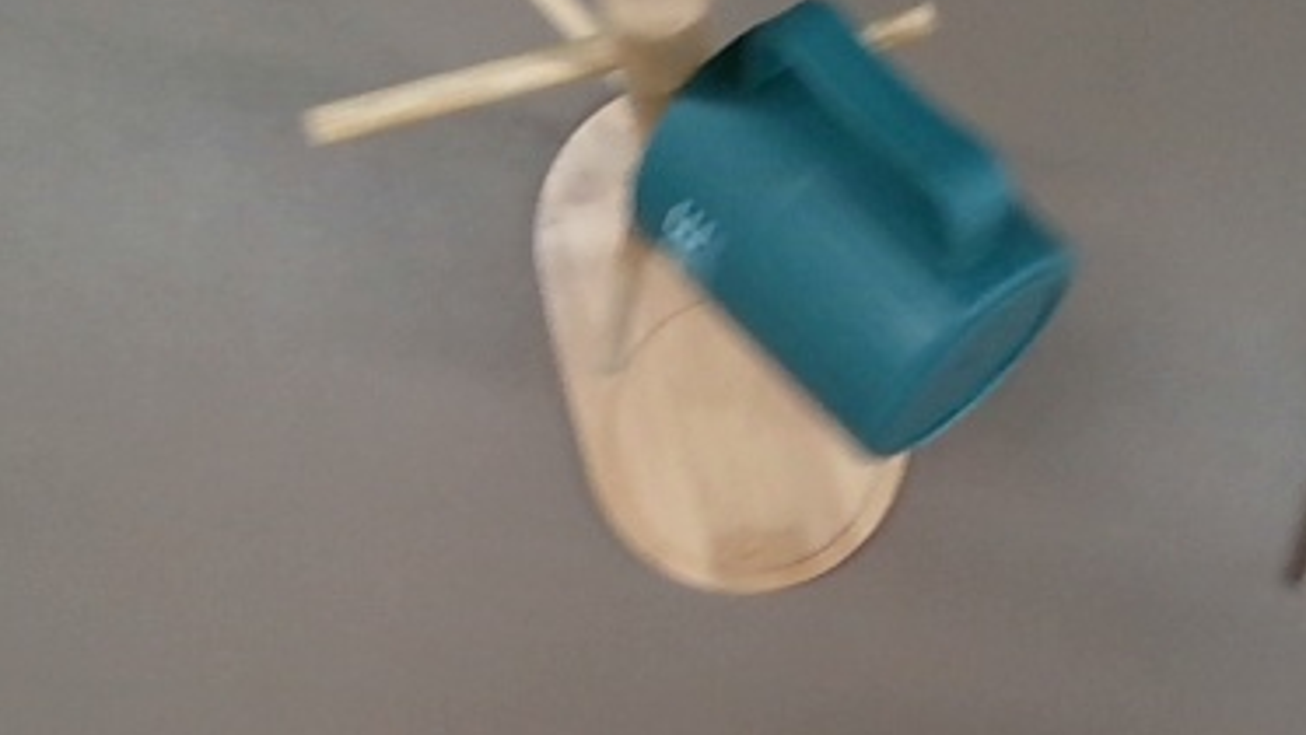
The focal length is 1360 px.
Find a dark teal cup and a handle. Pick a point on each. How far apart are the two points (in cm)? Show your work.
Dark teal cup: pixel (859, 232), depth ≈ 32.2 cm
Handle: pixel (803, 47), depth ≈ 31.8 cm
Difference in the image plane ≈ 4.5 cm
Depth difference = 32.2 − 31.8 = 0.4 cm
Straight-line distance = √(difference in the image plane² + depth difference²) = √(4.5² + 0.4²) = 4.5 cm
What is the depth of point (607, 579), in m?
0.601
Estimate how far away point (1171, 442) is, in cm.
59.5
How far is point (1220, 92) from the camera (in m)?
0.574
